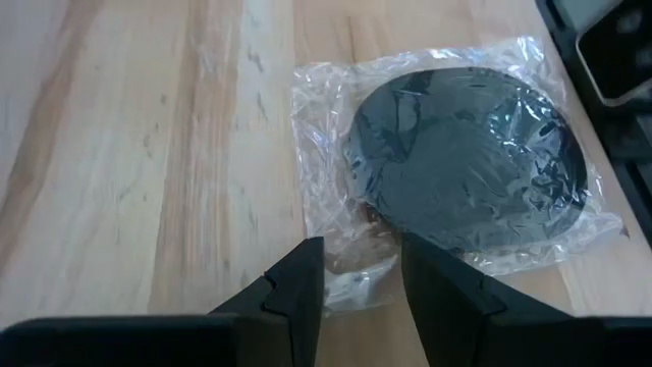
1. Where along the depth axis is the point at (565, 154), counting from the camera (centimeters)?
13.4 cm.
2. does the point at (21, 161) sit further than 9 cm away from the lens
Yes.
3. For this photo, is the point at (356, 84) or the point at (492, 250) closer to the camera?
The point at (492, 250).
4. What's the spatial distance between the point at (492, 250) and the point at (361, 238) (centimeters)?
5.0 cm.
